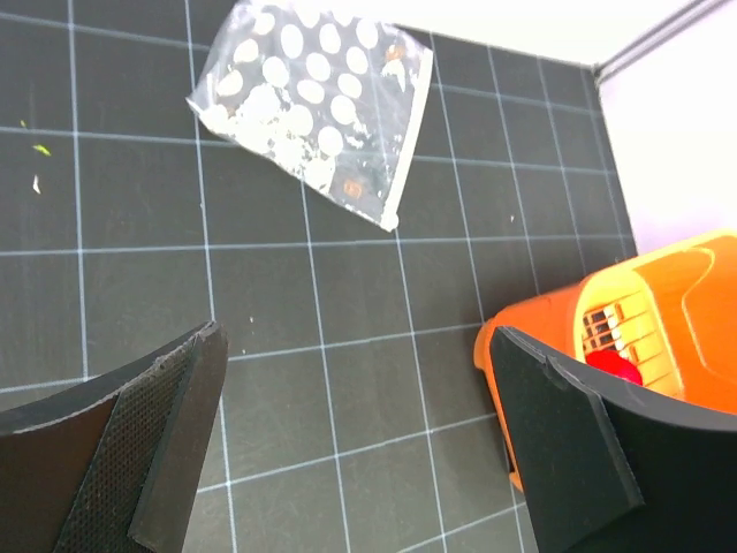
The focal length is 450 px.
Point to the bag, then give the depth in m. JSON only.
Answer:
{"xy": [310, 111], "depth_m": 0.498}

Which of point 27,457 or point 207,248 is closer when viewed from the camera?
point 27,457

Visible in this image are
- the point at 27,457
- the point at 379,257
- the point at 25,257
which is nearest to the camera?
the point at 27,457

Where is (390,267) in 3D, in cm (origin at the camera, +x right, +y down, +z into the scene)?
(2.4, -1.3, 51.6)

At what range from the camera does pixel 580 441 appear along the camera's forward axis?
8.9 centimetres

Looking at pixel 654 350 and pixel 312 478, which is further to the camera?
pixel 654 350

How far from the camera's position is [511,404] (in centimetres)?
12.9

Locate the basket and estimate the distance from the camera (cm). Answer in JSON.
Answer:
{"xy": [656, 311], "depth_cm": 67.2}

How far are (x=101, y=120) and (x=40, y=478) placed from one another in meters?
0.438

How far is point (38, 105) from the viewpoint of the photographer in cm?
39.1

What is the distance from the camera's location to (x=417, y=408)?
495 millimetres

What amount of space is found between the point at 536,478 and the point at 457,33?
671 millimetres

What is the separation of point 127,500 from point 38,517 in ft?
0.078

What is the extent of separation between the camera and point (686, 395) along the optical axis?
65.5 cm

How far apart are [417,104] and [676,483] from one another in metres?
0.574

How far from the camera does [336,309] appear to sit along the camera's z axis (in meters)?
0.477

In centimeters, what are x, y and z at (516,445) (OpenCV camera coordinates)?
(4.2, 4.7, 12.7)

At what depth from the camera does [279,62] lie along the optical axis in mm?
480

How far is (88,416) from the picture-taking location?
3.09 inches
